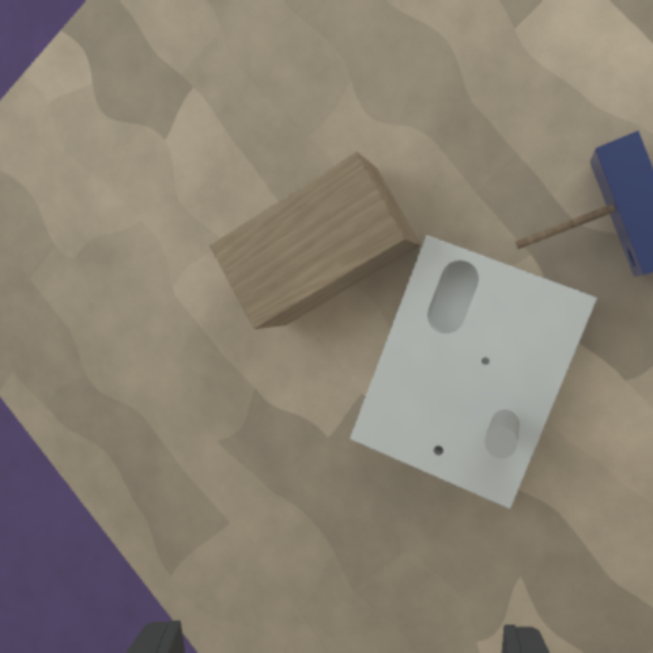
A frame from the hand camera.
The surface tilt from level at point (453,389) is 0°.
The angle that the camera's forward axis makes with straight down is 18°.
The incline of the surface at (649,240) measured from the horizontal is 0°.
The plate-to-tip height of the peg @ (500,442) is 5 centimeters.
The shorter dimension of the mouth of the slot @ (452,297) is 2 centimeters.
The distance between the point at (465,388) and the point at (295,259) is 13 centimeters.
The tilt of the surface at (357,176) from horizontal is 0°.
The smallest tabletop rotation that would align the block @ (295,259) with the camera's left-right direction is 30°.
